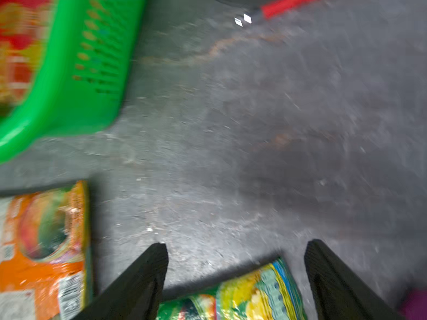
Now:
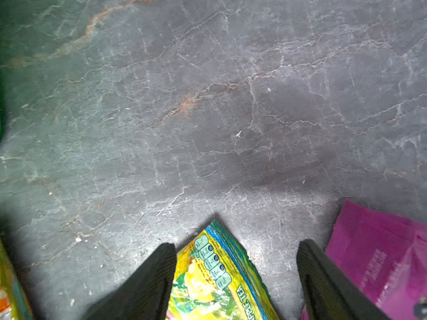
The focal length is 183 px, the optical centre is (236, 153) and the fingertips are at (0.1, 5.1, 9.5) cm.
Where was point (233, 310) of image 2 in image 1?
out of view
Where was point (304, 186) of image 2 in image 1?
[376, 254]
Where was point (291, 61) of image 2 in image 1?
[391, 130]
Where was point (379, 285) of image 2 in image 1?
out of view
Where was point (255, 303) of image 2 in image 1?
out of view
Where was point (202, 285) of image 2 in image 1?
[262, 319]
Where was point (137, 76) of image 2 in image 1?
[243, 102]
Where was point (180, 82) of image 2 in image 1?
[280, 119]
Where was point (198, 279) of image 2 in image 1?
[259, 312]
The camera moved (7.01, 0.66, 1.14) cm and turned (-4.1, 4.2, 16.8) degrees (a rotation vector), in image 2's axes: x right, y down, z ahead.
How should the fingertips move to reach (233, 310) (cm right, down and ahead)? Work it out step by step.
Same point in image 1: out of view, so can't triangulate
Estimated depth ≈ 14.5 cm
Right of the camera ≈ -0.2 cm
Down from the camera ≈ 11.7 cm
Offset = (right, down, depth) − fingertips = (-0.2, 11.7, 14.5) − (0.1, 5.1, 9.5) = (-0.3, 6.6, 5.0) cm
Would the fingertips close on that exact spot? no
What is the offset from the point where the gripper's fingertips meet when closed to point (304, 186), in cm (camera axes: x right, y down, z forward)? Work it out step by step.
Same point in image 1: (376, 254)
Lens distortion: small
Corrected for the turn = (376, 254) rotated by (4.1, -4.2, -16.8) degrees = (372, 194)
Disparity in x = 372 − 304 = 68 px
Pixels from centre = 372 − 236 = 136 px
Depth = (focal length × move right − pixels from centre × move ahead) / disparity = (183 × 7.01 − 136 × 1.14) / 68 = (1282.83 − 155.04) / 68 = 1127.79 / 68 = 16.6 cm
Right of the camera ≈ 6.1 cm
Down from the camera ≈ 2.8 cm
Offset = (right, down, depth) − fingertips = (6.1, 2.8, 16.6) − (0.1, 5.1, 9.5) = (6.0, -2.3, 7.1) cm
Would the fingertips close on that exact spot? no
